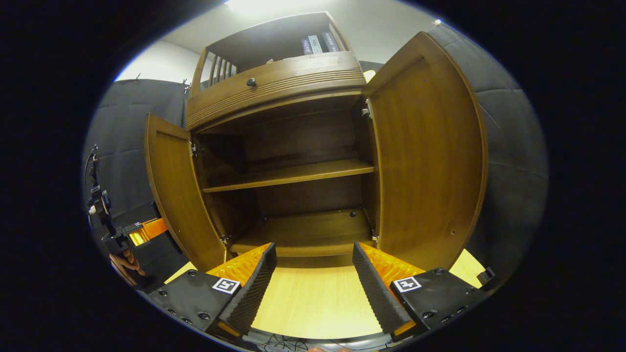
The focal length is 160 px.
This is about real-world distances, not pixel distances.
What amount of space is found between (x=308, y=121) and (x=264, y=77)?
0.37 meters

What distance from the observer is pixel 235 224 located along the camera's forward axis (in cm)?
59.2

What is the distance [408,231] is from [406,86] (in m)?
0.26

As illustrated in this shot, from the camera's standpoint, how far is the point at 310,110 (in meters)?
0.49

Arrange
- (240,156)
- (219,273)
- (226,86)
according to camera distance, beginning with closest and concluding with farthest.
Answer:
1. (219,273)
2. (226,86)
3. (240,156)

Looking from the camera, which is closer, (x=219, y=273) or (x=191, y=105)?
(x=219, y=273)

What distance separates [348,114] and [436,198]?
0.64 meters

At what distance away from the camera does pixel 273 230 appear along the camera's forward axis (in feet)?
2.11

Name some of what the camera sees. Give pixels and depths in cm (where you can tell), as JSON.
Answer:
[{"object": "shoe cabinet", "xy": [274, 93], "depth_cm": 32.5}, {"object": "shelf", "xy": [288, 176], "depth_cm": 42.9}, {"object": "bench", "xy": [313, 303]}]

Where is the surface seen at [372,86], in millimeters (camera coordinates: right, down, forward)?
(117, -210, 245)

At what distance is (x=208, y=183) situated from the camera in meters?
0.46

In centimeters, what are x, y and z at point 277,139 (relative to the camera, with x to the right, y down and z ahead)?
(-17.3, -21.4, 69.7)

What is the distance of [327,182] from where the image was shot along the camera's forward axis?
2.574 feet

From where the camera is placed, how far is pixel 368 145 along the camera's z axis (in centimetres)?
40.1

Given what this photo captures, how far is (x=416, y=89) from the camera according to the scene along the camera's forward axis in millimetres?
127

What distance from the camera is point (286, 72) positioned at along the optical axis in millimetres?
310

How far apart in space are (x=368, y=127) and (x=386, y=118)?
10.4 centimetres

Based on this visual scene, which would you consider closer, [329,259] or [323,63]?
[323,63]
